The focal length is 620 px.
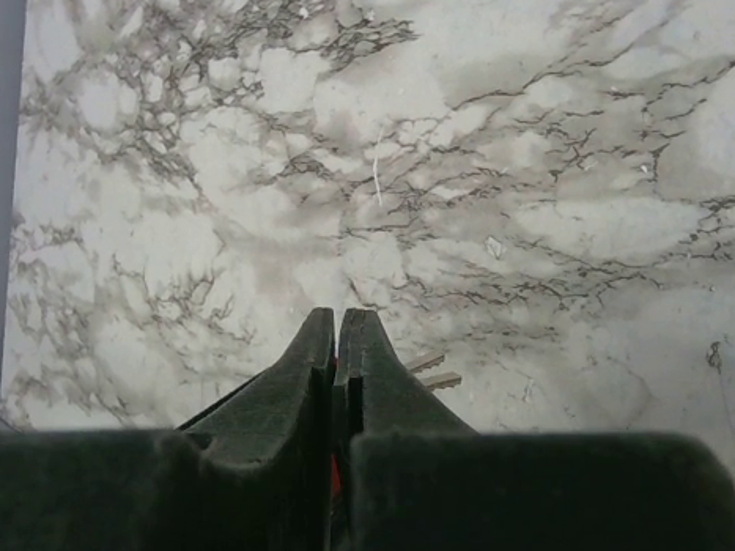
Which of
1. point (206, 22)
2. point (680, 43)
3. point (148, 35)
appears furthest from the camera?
point (148, 35)

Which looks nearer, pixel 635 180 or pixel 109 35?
pixel 635 180

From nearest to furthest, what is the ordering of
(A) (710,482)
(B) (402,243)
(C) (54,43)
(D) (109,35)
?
(A) (710,482) < (B) (402,243) < (D) (109,35) < (C) (54,43)

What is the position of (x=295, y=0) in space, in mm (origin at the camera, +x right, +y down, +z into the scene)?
(-44, -167, 369)

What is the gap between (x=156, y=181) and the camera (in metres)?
0.477

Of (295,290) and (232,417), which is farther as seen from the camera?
(295,290)

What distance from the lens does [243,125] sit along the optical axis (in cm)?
40.4

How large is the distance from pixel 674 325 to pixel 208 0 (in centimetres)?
37.0

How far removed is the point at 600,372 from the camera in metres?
0.252

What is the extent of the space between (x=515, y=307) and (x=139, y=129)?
35.8cm

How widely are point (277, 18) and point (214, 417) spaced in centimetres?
34.8

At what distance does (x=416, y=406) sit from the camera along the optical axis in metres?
0.087

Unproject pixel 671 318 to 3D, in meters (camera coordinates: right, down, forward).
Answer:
(0.115, 0.016, 0.233)

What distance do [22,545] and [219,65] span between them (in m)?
0.430

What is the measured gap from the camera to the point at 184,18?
1.476 ft

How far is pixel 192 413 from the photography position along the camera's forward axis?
447 millimetres

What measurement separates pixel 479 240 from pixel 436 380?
72 mm

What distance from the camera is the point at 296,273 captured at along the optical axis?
1.219ft

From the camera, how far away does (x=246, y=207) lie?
0.404m

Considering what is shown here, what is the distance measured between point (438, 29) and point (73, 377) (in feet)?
1.537

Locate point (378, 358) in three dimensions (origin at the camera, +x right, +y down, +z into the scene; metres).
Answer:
(0.002, 0.014, 0.108)

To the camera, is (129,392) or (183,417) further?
(129,392)

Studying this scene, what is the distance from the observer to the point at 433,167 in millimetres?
304
